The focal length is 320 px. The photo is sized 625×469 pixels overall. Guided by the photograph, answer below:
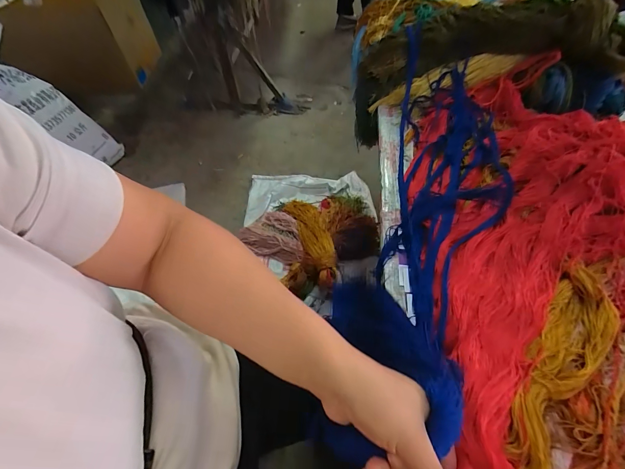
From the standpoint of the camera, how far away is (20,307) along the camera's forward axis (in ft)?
0.55

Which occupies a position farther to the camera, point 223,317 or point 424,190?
point 424,190

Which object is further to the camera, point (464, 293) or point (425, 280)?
point (425, 280)

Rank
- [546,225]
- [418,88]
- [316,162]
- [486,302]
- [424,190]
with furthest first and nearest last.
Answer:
1. [316,162]
2. [418,88]
3. [424,190]
4. [546,225]
5. [486,302]

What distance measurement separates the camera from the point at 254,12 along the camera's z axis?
4.368ft

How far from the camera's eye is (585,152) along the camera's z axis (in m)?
0.39

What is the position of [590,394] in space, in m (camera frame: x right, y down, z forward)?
(0.256, 0.147, 0.294)

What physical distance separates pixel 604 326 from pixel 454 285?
14.1 cm

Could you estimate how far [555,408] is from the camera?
0.952 feet

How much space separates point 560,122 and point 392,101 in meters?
0.27

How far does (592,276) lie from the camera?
0.34m

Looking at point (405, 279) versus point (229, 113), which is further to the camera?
point (229, 113)

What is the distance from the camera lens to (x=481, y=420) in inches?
11.01

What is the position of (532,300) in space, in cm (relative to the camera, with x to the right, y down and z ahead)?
(22.7, 6.8, 32.9)

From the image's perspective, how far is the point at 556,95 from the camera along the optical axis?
51.5 cm

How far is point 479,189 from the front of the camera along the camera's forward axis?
1.387 feet

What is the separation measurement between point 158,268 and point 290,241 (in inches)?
33.33

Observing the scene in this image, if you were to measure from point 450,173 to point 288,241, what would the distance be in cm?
73.3

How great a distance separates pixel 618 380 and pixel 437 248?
0.660 ft

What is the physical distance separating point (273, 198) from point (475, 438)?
1116 millimetres

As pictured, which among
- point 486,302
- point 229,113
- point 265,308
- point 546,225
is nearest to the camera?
point 265,308

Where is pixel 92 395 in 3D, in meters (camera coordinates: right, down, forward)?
(-0.140, 0.103, 0.204)

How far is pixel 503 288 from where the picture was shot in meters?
0.34
